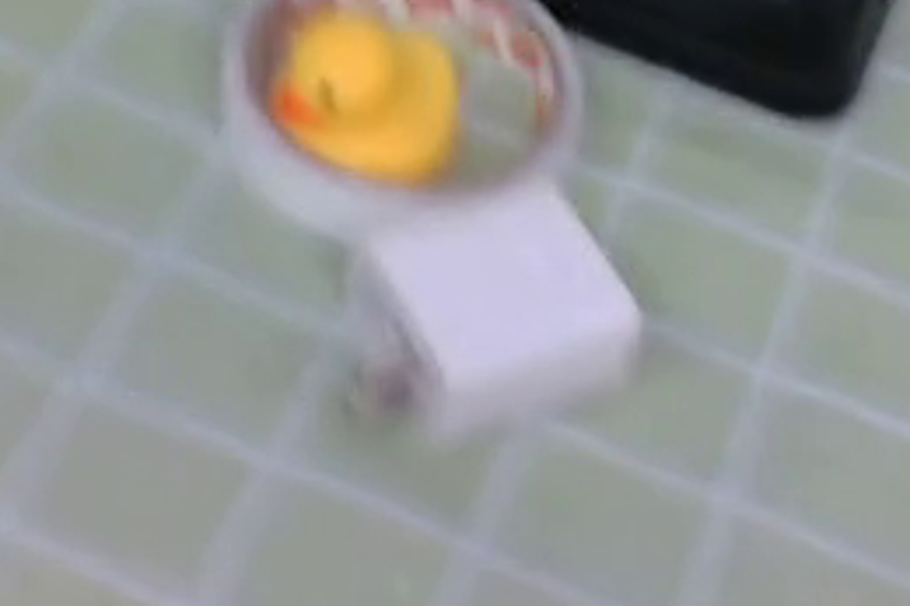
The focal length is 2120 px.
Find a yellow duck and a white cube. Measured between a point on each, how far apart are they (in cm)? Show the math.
Yellow duck: pixel (365, 99), depth ≈ 50.9 cm
White cube: pixel (498, 310), depth ≈ 47.6 cm
Offset across the image ≈ 5.6 cm
Depth offset = 50.9 − 47.6 = 3.3 cm
Total distance = √(offset across the image² + depth offset²) = √(5.6² + 3.3²) = 6.5 cm
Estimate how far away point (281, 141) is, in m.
0.515
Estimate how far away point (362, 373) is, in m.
0.485
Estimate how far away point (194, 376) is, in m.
0.483
